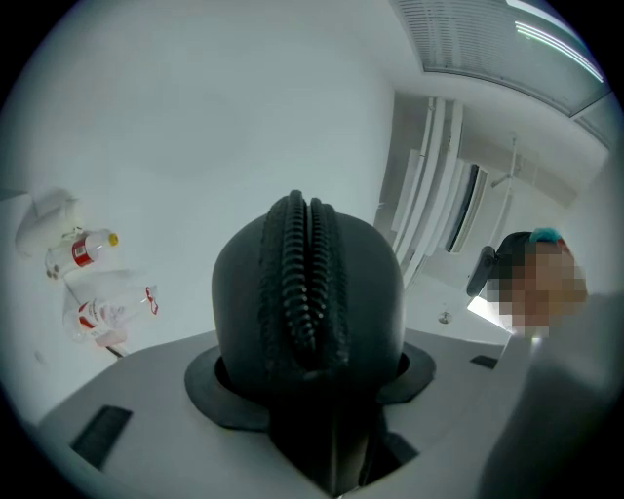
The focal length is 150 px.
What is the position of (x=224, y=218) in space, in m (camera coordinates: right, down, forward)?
(-0.275, -0.094, 0.415)

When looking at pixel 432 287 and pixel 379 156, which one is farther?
pixel 432 287

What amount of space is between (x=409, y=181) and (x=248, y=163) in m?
1.50

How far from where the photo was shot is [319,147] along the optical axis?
1.857 ft

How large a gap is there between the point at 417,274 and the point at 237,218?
220.4 centimetres

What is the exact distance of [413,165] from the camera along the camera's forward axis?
1.16 metres

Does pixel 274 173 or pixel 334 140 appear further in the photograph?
pixel 334 140

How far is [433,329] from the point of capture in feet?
6.19

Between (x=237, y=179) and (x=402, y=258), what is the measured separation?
65.81 inches

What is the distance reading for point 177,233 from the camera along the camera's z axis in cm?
32.3

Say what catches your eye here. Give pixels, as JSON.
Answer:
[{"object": "zipper teeth", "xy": [300, 262]}]

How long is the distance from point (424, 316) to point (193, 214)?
2998 mm

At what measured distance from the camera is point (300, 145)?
1.639 ft

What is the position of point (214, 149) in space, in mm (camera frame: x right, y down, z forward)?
(-262, -267, 307)

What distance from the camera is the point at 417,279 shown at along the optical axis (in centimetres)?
190.1

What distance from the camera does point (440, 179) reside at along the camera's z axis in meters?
1.03

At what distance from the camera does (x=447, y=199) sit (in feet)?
3.44

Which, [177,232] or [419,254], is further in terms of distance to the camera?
[419,254]
